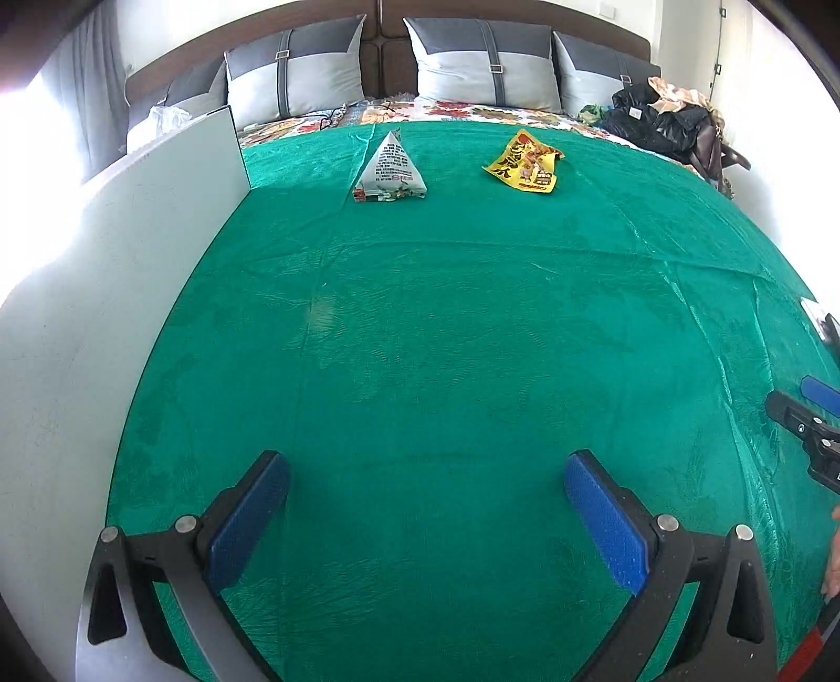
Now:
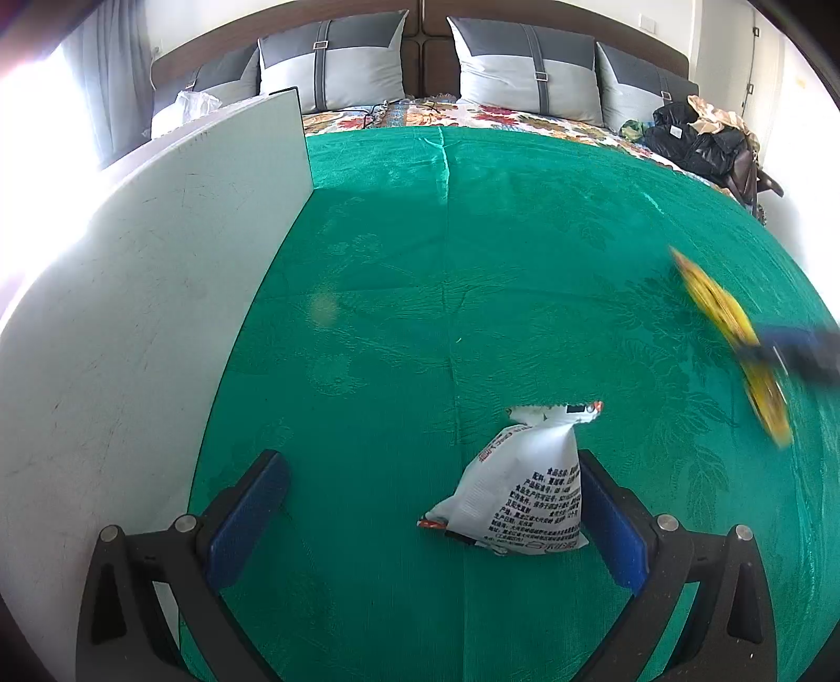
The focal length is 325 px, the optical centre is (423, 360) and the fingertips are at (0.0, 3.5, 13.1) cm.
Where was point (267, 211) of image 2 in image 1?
[203, 210]
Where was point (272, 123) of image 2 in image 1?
[207, 140]
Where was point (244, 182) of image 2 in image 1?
[183, 189]
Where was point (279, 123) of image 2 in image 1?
[213, 140]
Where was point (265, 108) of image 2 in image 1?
[202, 127]
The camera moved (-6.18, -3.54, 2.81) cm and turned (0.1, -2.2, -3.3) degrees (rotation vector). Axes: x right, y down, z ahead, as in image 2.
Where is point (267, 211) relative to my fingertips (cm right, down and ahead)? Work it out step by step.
Same point in image 1: (203, 210)
Lens distortion: too large to triangulate
Estimated depth ≈ 17.0 cm
Right of the camera ≈ -9.8 cm
Down from the camera ≈ -9.3 cm
Offset = (right, down, depth) − fingertips = (-9.8, -9.3, 17.0) − (0.0, 3.5, 13.1) = (-9.8, -12.8, 3.9) cm
If I closed now, would that point be between the fingertips? no
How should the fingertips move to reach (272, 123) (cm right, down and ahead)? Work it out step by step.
Same point in image 1: (207, 140)
Lens distortion: too large to triangulate
Estimated depth ≈ 15.2 cm
Right of the camera ≈ -9.9 cm
Down from the camera ≈ -15.6 cm
Offset = (right, down, depth) − fingertips = (-9.9, -15.6, 15.2) − (0.0, 3.5, 13.1) = (-9.9, -19.1, 2.1) cm
If I closed now, would that point be between the fingertips? no
